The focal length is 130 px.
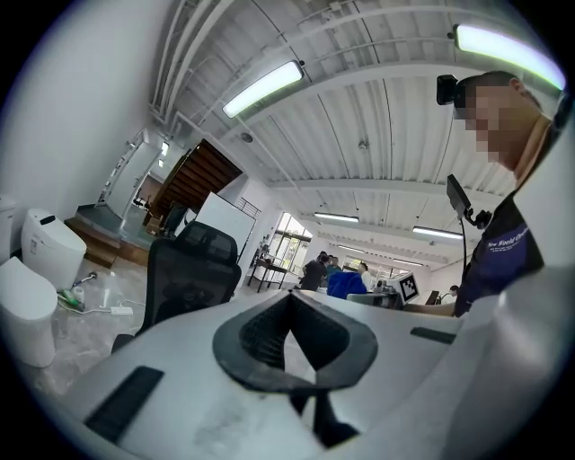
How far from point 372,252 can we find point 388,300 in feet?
16.11

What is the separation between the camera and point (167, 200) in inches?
131.88

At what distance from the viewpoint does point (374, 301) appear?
0.856ft

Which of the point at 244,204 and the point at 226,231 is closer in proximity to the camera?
the point at 226,231

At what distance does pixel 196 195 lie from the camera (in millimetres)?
3595

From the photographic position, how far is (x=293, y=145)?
2120mm

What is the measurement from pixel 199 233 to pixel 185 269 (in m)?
0.21

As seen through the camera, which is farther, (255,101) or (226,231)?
(226,231)

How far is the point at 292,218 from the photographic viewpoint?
183.51 inches

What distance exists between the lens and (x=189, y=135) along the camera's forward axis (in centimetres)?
227.3

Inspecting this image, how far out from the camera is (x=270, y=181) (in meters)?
3.50

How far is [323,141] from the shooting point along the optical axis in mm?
1830

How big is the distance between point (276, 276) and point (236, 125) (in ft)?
13.68

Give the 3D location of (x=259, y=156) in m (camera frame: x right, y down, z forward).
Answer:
(-0.657, -1.498, 2.728)

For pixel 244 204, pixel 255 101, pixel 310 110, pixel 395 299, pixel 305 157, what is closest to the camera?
pixel 395 299

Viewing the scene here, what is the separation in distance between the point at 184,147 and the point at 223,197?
1.75 metres

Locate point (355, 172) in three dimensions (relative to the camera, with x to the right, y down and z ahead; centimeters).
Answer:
(114.8, -93.0, 216.9)

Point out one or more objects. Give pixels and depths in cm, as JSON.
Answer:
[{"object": "chair", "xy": [188, 269], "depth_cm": 60.1}]
